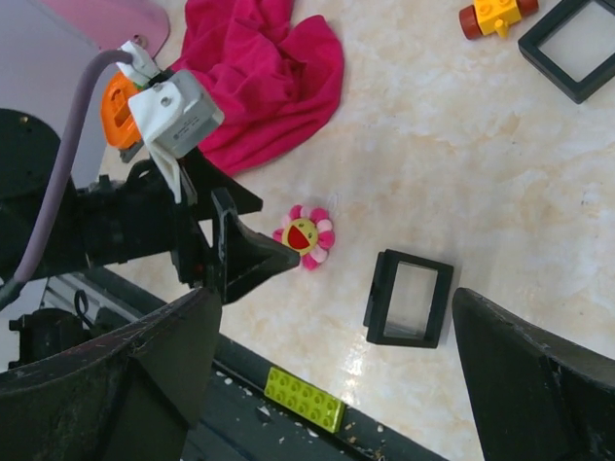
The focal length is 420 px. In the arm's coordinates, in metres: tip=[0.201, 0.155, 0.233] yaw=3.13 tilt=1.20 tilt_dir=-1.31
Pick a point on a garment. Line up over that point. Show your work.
Garment: at (265, 63)
Where the gripper would land: (493, 321)
Offset right in the image ~ -0.198 m
Offset up in the image ~ 0.269 m
Image right, in the arm's axes = (cos(yaw), sin(yaw)) = (cos(3.13), sin(3.13)) = (-1.000, 0.012)
Image up, in the arm's axes = (-sin(yaw), cos(yaw)) = (-0.012, -1.000)
Move = offset right * image right + offset up * image up = -0.198 * (-1.000, 0.012) + 0.269 * (-0.012, -1.000) = (0.195, -0.271) m
Goal = tip + move = (0.201, 0.155) + (0.195, -0.271) = (0.396, -0.116) m
Distance to move = sqrt(0.195**2 + (-0.271)**2) = 0.334 m
Lined up before the move (within 0.02 m)? 0.334 >= 0.02, so no
